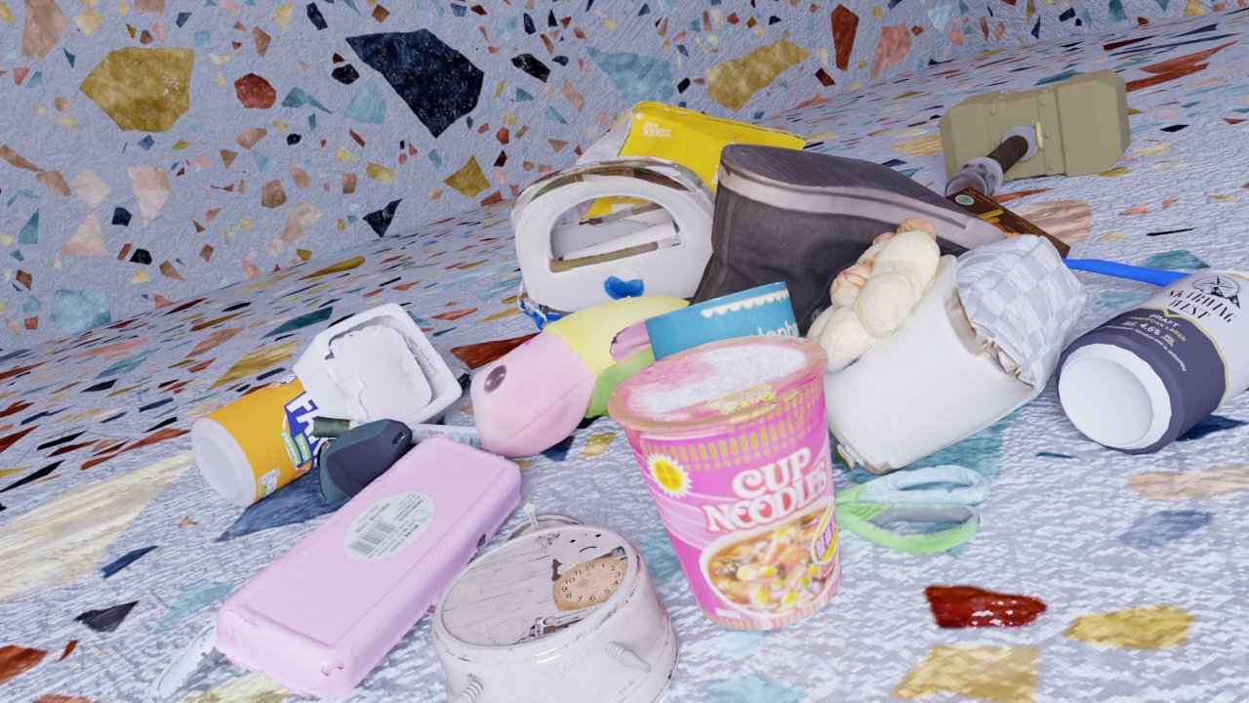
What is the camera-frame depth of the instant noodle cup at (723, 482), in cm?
40.3
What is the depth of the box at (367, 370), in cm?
73.1
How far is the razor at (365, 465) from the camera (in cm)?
61.9
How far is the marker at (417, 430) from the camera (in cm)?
67.7
